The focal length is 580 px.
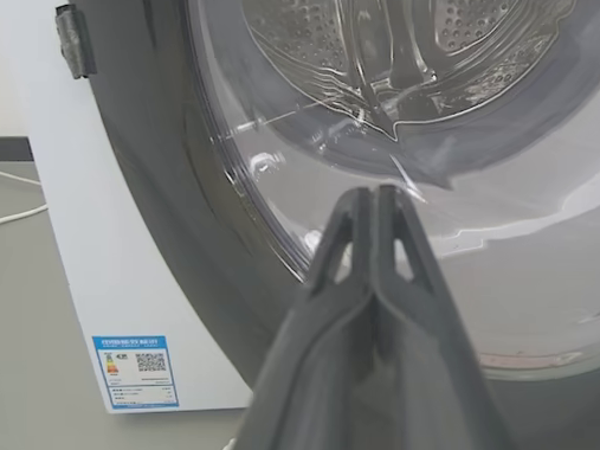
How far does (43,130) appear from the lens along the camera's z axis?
0.47 metres

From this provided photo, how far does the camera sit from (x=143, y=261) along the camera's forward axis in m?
0.55

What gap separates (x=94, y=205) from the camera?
514mm

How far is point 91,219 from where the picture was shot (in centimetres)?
52.3

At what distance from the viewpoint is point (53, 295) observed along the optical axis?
88.4cm

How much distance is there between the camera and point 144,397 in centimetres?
66.1

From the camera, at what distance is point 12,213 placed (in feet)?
3.46

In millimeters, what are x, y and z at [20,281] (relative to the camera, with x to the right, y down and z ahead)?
(-397, 78, 915)

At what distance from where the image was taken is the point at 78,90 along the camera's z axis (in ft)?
1.47

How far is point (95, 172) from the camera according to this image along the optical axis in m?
0.49

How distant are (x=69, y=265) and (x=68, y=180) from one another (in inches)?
3.58

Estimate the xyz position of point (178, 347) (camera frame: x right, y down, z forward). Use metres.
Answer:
(-0.118, 0.120, 0.614)

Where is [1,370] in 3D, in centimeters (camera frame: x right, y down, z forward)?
(-35.7, 17.3, 78.3)
